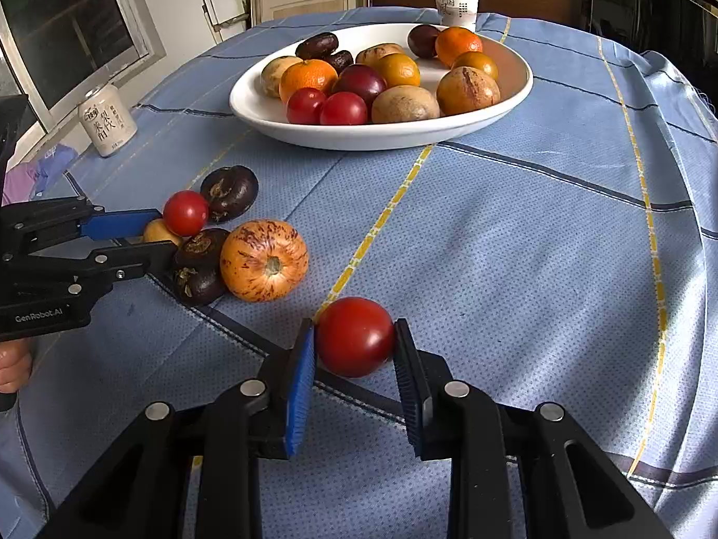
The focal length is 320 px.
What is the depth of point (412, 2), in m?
0.995
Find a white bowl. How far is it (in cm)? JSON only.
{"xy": [520, 93], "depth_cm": 17.3}
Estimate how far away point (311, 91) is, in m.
0.200
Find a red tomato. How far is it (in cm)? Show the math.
Pixel: (355, 336)
Opposite edges: (355, 297), (355, 378)
Apparent size = 378 - 297 = 81 px
Physical size: about 3.0 cm
Depth = focal length * physical size / apparent size = 320 * 3.0 / 81 = 11.9 cm
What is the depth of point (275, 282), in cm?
13.5
